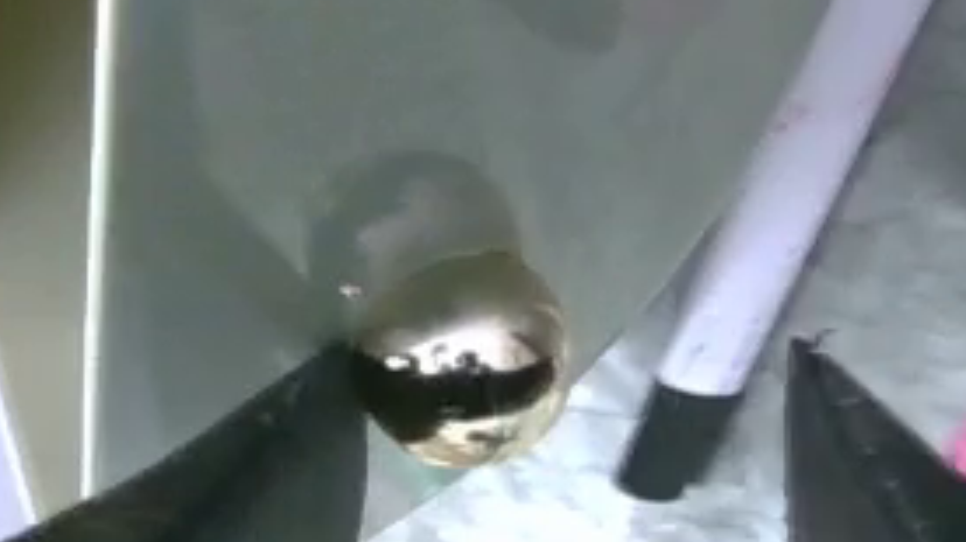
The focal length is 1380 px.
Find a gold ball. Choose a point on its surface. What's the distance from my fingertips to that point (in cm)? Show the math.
Where the fingertips would meet: pixel (568, 381), depth ≈ 14.9 cm
Gold ball: pixel (463, 347), depth ≈ 13.5 cm
Ahead = object depth - fingertip depth = 13.5 - 14.9 = -1.4 cm
Right of the fingertips ≈ -1.0 cm
Down from the fingertips ≈ -0.5 cm
Straight-line distance = √(ahead² + right² + down²) = √((-1.4)² + (-1.0)² + (-0.5)²) = 1.8 cm
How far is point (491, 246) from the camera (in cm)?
13.7
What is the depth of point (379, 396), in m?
0.138
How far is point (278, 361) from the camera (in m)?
0.137
